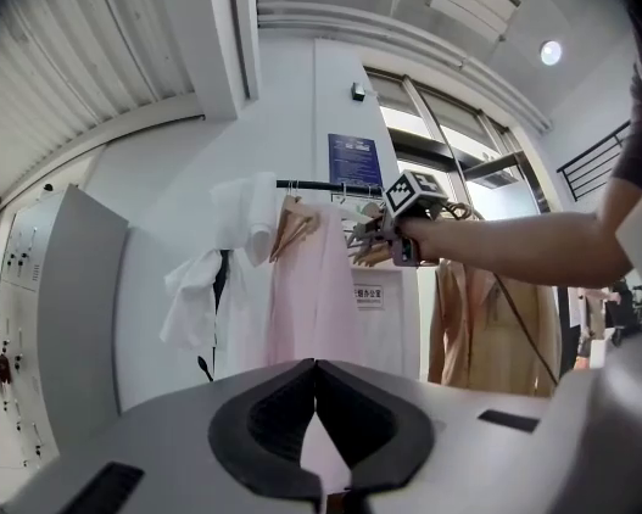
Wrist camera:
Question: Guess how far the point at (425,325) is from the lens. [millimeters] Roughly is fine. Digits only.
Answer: 864

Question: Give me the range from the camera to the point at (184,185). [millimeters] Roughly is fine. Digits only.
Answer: 881

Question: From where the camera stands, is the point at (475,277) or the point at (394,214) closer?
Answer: point at (394,214)

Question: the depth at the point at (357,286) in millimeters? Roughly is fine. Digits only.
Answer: 842

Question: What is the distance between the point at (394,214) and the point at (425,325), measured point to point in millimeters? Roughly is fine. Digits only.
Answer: 826

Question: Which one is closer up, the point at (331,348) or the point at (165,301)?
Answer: point at (331,348)

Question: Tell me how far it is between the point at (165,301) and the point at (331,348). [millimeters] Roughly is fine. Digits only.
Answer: 894

